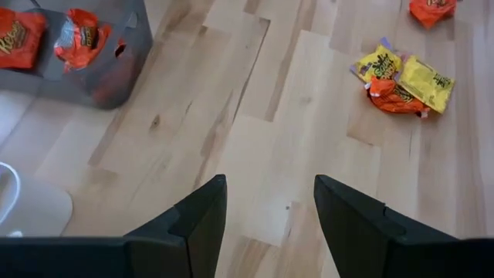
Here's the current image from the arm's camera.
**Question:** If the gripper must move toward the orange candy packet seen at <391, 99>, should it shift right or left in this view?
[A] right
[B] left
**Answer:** A

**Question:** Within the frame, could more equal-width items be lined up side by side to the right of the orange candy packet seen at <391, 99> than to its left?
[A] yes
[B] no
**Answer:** B

